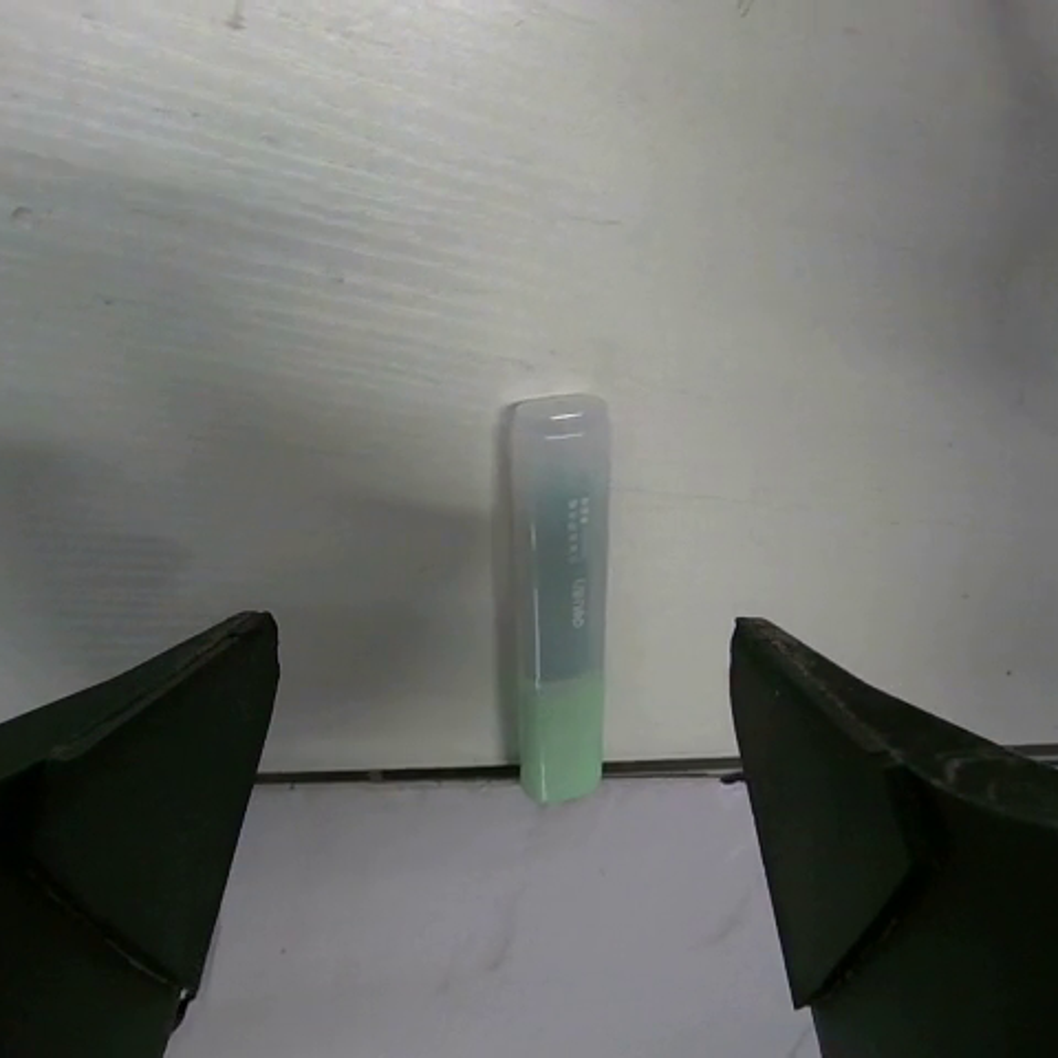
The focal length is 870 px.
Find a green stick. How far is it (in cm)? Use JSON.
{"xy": [558, 629], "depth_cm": 21.8}
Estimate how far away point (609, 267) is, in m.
0.189
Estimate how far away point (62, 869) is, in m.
0.084
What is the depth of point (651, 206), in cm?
18.5
